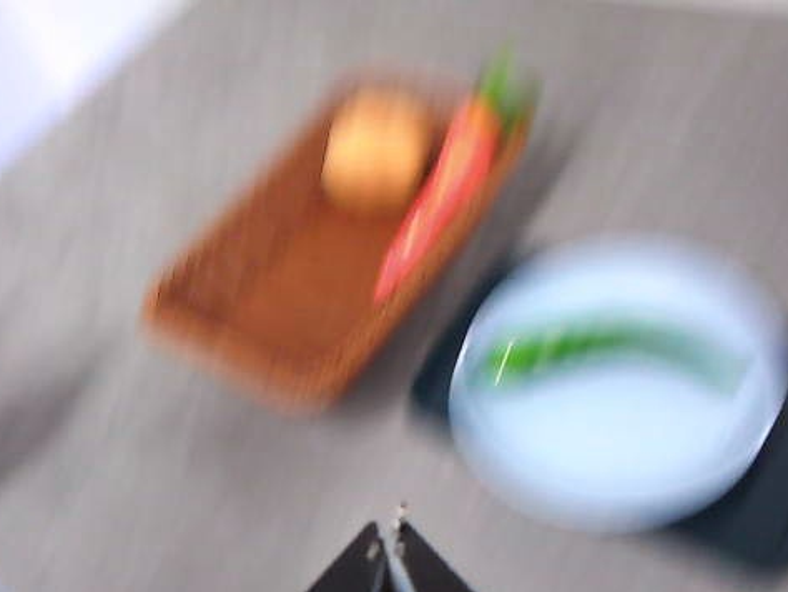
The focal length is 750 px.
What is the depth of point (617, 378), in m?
0.510
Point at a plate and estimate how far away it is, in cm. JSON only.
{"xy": [615, 441], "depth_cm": 48.2}
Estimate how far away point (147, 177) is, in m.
0.786
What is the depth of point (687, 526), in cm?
44.3
